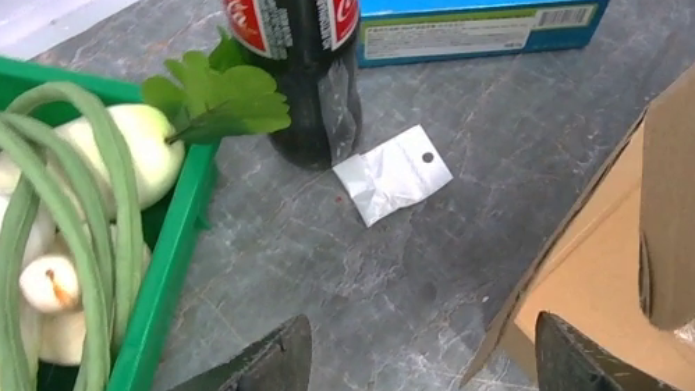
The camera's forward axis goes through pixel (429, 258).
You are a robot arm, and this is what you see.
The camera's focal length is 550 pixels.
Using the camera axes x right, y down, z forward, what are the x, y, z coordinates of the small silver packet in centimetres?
(-2.6, -5.7, 37.0)
